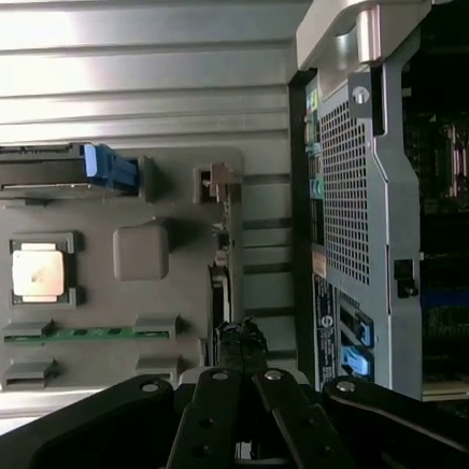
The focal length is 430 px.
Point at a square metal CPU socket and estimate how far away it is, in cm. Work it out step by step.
Position in the image: (42, 256)
Edges: (42, 234), (45, 305)
Apparent size = sqrt((45 - 42)**2 + (305 - 234)**2) = 71 px
True size ~ 6.0 cm
Distance = focal length * true size / apparent size = 430 * 6.0 / 71 = 36.3 cm
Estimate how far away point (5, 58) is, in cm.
36.8
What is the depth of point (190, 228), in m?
0.372
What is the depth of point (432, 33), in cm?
31.2
